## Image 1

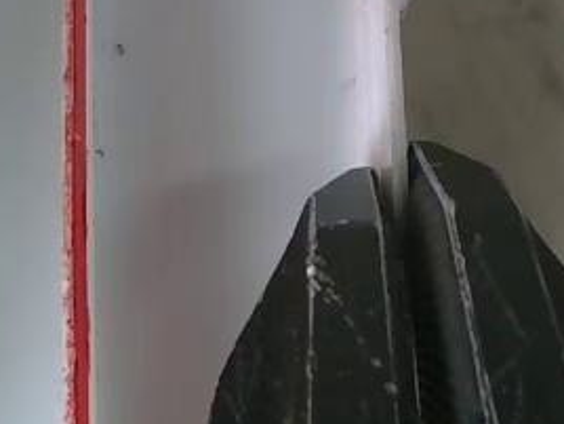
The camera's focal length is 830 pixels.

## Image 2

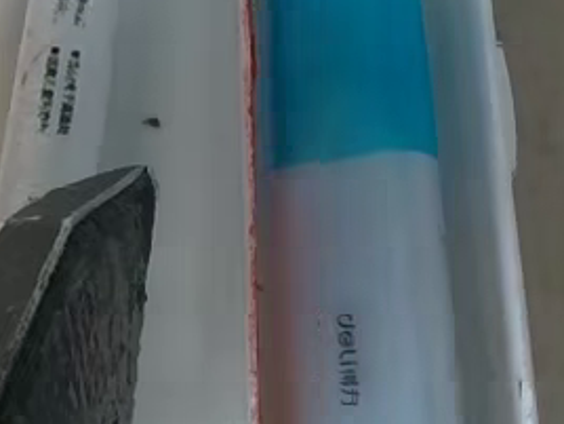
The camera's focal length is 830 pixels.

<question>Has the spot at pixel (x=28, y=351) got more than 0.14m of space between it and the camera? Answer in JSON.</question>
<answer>{"result": false}</answer>
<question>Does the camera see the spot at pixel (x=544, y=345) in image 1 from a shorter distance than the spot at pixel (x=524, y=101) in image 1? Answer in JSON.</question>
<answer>{"result": true}</answer>
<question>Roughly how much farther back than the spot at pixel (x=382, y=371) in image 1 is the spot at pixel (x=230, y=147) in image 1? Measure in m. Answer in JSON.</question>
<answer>{"result_m": 0.051}</answer>
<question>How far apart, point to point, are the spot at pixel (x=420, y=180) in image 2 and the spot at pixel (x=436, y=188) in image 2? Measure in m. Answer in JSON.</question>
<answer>{"result_m": 0.003}</answer>
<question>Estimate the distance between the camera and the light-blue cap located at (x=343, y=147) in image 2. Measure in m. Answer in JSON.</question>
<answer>{"result_m": 0.112}</answer>
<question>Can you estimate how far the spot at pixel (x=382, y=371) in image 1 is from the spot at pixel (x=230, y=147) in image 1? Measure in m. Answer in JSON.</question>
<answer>{"result_m": 0.057}</answer>
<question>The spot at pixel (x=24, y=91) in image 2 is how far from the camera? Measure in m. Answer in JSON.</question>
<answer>{"result_m": 0.119}</answer>
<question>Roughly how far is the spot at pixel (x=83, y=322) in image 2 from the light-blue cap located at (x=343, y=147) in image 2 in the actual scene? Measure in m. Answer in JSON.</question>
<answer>{"result_m": 0.047}</answer>
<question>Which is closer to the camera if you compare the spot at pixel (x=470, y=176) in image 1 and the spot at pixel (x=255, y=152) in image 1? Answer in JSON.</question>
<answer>{"result": "spot at pixel (x=470, y=176) in image 1"}</answer>
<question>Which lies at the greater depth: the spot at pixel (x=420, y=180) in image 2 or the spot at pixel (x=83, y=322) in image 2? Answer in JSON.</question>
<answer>{"result": "spot at pixel (x=420, y=180) in image 2"}</answer>
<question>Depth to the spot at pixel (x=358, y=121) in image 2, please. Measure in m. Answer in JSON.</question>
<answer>{"result_m": 0.112}</answer>
